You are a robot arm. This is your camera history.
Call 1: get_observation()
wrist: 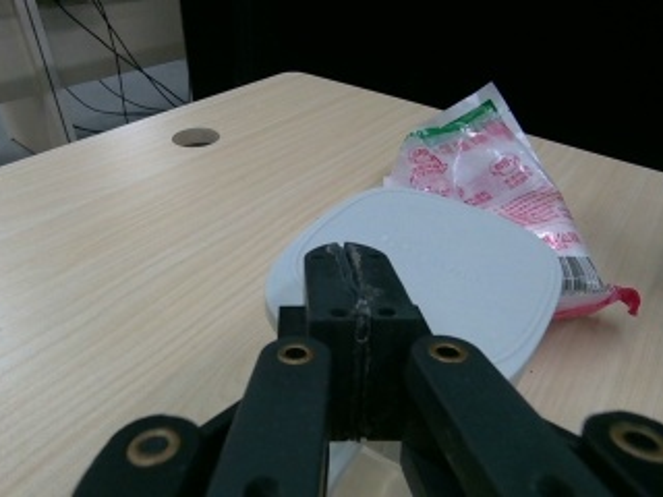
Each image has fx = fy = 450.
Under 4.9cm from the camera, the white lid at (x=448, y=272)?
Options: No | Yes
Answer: No
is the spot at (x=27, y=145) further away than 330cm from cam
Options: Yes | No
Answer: No
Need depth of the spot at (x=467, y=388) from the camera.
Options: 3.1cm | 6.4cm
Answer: 6.4cm
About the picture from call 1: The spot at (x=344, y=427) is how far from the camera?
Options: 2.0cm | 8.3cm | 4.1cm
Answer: 8.3cm
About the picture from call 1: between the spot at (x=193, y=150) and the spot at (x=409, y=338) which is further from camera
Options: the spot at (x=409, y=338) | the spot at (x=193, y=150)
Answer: the spot at (x=193, y=150)
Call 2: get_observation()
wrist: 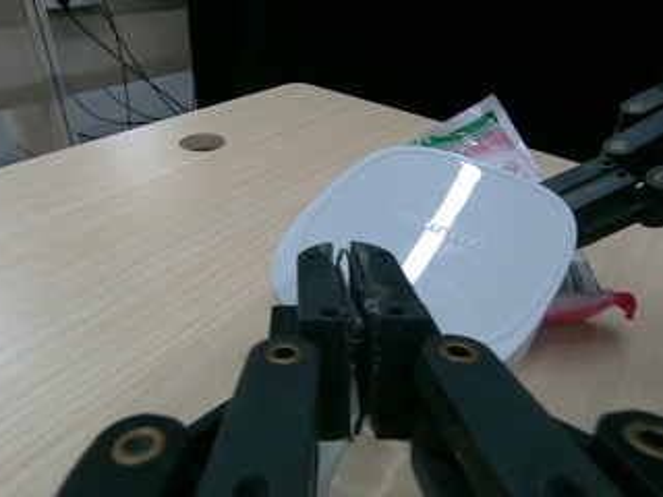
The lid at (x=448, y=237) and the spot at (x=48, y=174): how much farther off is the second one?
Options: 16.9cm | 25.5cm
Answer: 25.5cm
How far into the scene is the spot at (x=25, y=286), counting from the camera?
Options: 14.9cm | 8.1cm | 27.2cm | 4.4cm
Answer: 27.2cm
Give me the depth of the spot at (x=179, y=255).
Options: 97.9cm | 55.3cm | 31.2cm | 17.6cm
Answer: 31.2cm
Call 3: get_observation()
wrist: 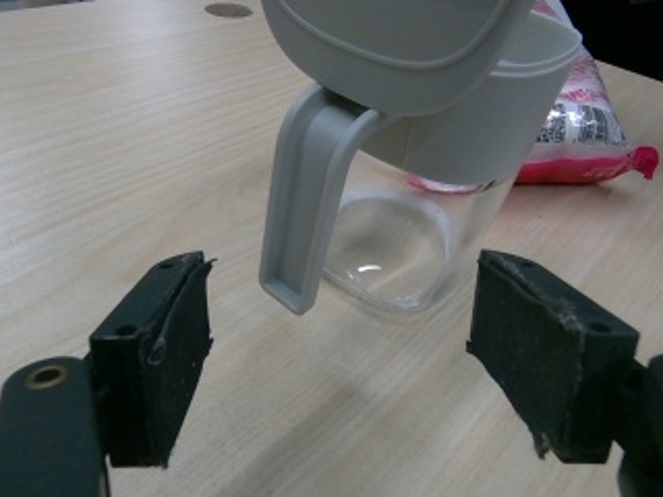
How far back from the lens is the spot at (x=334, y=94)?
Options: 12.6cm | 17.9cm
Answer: 12.6cm
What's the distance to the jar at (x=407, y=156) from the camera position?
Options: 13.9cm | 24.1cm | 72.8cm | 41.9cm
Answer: 13.9cm
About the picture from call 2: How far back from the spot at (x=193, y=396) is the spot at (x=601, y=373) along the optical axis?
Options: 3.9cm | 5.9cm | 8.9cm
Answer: 3.9cm
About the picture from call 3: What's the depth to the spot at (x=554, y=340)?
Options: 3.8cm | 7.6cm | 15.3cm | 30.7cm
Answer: 7.6cm
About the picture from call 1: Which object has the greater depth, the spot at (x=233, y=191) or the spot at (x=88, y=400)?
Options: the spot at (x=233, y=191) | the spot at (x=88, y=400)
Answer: the spot at (x=233, y=191)
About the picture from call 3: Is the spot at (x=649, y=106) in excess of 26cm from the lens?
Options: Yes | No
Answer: Yes
